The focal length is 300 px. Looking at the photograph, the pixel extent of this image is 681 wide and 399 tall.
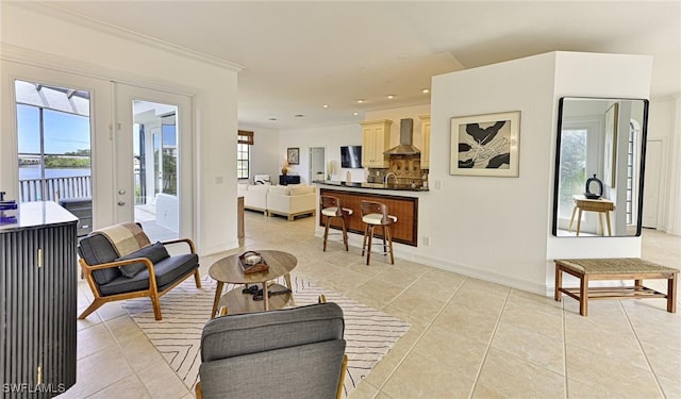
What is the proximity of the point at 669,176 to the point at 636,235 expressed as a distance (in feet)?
14.8

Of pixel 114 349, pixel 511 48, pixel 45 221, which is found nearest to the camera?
pixel 45 221

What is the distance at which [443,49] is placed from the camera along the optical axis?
3.81m

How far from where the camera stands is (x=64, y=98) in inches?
124

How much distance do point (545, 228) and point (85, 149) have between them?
509 cm

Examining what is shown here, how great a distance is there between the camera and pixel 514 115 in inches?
132

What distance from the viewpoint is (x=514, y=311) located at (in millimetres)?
2861

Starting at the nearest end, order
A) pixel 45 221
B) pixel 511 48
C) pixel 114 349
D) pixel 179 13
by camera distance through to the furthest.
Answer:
pixel 45 221 → pixel 114 349 → pixel 179 13 → pixel 511 48

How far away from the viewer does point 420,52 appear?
12.9ft

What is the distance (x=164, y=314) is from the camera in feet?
8.95

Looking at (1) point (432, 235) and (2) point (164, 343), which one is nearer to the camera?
(2) point (164, 343)

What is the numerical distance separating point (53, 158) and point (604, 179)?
5.79 m

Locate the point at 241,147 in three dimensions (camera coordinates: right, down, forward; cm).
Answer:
(-360, -189, 1089)

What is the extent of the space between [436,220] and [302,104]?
4637 millimetres

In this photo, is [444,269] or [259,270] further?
[444,269]

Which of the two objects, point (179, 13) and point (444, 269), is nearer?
point (179, 13)

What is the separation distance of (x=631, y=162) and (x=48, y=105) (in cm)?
611

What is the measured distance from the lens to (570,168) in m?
3.19

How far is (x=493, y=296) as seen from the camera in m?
3.19

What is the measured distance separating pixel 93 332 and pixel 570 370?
3564 millimetres

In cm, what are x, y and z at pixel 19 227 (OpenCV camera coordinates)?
(-155, 13, 146)

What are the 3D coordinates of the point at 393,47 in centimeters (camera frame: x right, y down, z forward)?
(66, -191, 377)

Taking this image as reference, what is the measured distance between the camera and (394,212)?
4559mm
